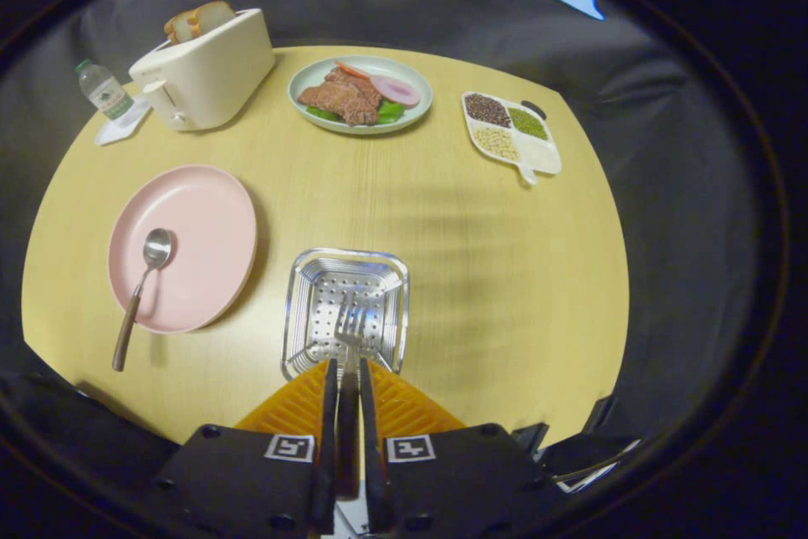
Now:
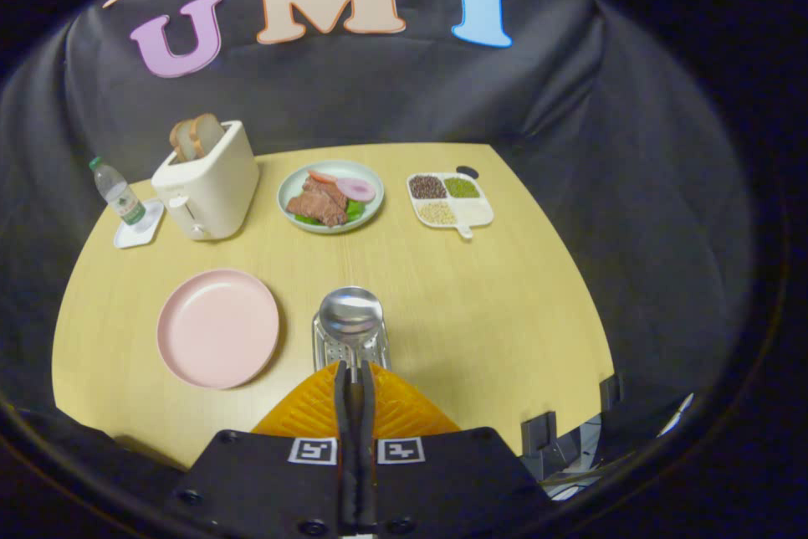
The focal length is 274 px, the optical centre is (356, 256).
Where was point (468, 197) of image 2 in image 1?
[535, 136]
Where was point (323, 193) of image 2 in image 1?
[350, 86]
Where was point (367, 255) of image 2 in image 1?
[395, 171]
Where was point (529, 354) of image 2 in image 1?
[554, 347]
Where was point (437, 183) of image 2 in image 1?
[500, 109]
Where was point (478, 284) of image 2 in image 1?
[525, 242]
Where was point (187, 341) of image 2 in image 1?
[143, 259]
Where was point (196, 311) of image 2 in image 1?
[160, 221]
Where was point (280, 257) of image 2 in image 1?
[278, 157]
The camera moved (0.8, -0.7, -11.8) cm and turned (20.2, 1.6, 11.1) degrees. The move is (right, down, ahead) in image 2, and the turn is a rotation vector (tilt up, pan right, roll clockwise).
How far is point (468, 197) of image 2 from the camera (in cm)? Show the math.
In image 1: (535, 136)
Lens distortion: too large to triangulate
Estimated depth: about 52.9 cm
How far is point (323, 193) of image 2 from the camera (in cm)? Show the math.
In image 1: (350, 86)
Lens distortion: too large to triangulate
Estimated depth: about 50.4 cm
